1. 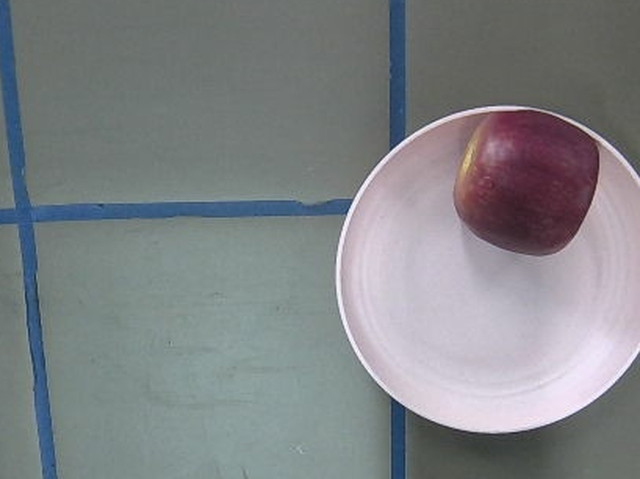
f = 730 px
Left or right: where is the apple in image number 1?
right
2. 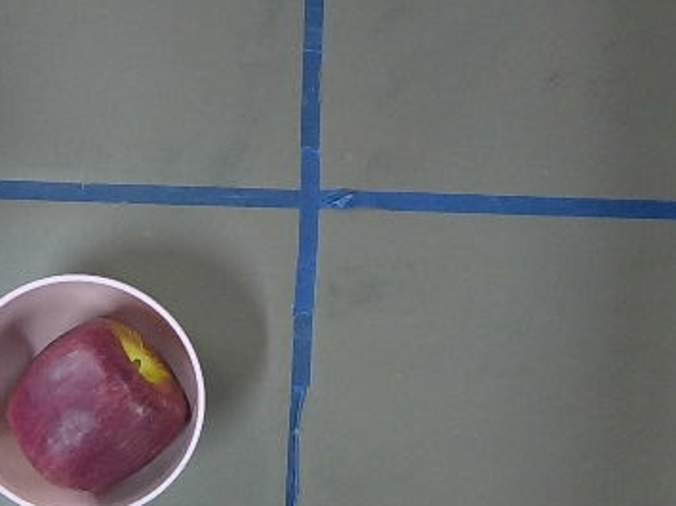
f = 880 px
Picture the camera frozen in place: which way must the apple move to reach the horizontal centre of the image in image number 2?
right
